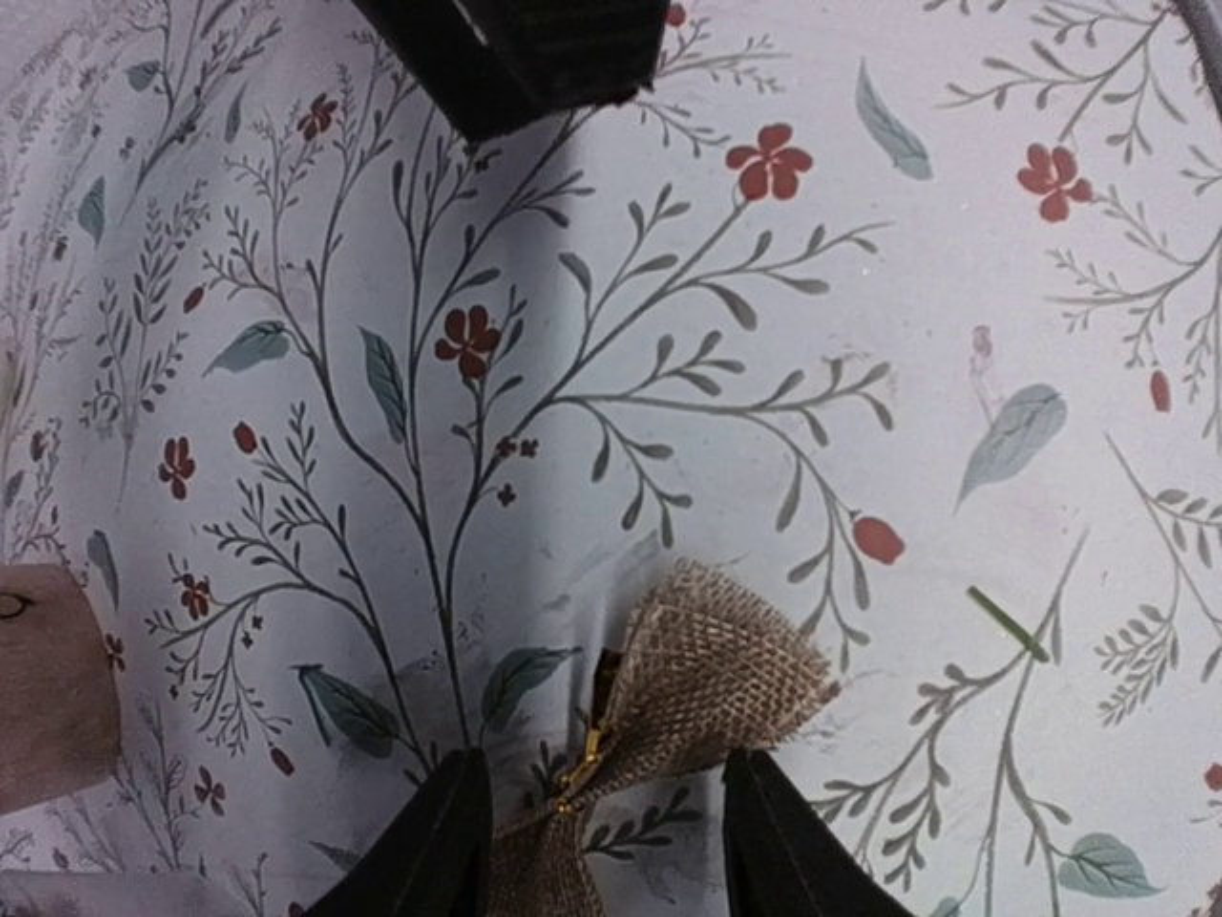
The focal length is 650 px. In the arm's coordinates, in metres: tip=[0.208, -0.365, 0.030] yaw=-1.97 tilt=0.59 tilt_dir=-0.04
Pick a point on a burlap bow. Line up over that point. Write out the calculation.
Burlap bow: pixel (715, 679)
Spot straight below the gripper: (633, 737)
Offset right in the picture: about 0.016 m
Offset up in the picture: about 0.012 m
Picture right, in the arm's axes = (cos(yaw), sin(yaw)) = (cos(-1.97), sin(-1.97)) = (-0.389, -0.921)
Picture up, in the arm's axes = (-sin(yaw), cos(yaw)) = (0.921, -0.389)
Move = offset right * picture right + offset up * picture up = 0.016 * (-0.389, -0.921) + 0.012 * (0.921, -0.389) = (0.005, -0.019) m
Goal = tip + move = (0.208, -0.365) + (0.005, -0.019) = (0.213, -0.384) m
Distance to move = sqrt(0.005^2 + (-0.019)^2) = 0.01965 m
Already lined up (within 0.02 m)? 0.01965 < 0.02, so yes
